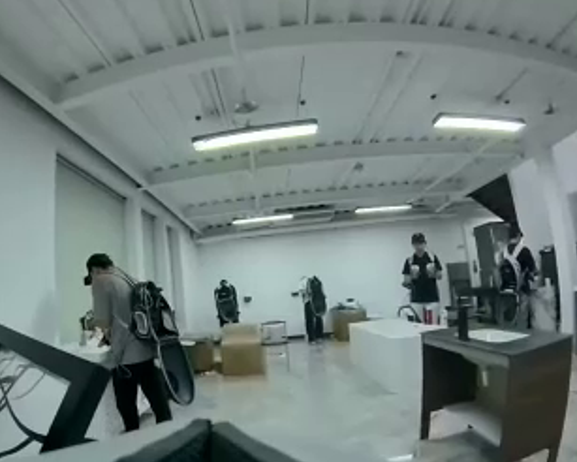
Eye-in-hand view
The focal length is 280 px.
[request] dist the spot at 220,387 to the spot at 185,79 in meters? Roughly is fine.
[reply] 3.5
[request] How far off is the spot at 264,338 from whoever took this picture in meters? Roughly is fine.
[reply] 4.2
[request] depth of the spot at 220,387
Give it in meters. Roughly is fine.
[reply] 3.2
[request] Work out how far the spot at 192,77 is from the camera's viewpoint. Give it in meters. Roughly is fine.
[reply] 2.3
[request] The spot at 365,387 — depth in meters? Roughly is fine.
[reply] 3.0
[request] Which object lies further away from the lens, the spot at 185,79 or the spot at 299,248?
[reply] spot at 299,248
